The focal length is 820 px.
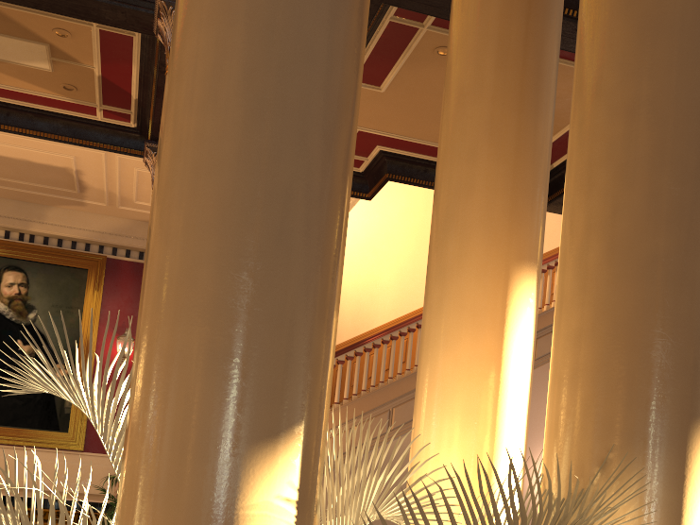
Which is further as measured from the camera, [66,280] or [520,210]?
[66,280]

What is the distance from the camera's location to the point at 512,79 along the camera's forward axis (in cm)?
256

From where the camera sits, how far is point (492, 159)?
2.50 metres

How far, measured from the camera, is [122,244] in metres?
14.7

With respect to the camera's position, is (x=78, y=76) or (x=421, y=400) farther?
(x=78, y=76)

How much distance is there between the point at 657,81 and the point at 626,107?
0.23 feet

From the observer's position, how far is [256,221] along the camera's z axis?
4.50ft

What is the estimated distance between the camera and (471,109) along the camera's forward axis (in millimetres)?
2570

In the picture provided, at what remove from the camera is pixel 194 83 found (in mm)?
1464

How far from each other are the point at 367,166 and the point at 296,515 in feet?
33.2

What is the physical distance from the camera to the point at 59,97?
1021 cm

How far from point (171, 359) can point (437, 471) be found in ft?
3.86

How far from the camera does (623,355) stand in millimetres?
1550

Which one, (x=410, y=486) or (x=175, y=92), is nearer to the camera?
(x=175, y=92)

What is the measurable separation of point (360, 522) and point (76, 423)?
43.7ft

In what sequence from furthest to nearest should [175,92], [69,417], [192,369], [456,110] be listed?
[69,417] > [456,110] > [175,92] > [192,369]

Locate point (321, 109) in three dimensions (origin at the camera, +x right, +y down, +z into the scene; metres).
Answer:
(-0.05, -0.25, 1.47)

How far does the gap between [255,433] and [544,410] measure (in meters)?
16.3

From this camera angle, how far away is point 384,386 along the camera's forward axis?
39.1ft

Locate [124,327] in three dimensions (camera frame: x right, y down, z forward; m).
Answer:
(-3.98, 1.15, 14.69)

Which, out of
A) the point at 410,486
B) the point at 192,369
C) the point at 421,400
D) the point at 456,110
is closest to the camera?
the point at 192,369

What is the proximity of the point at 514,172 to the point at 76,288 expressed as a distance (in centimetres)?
1323

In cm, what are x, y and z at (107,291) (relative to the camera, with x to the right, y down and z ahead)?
(-427, 53, 1477)
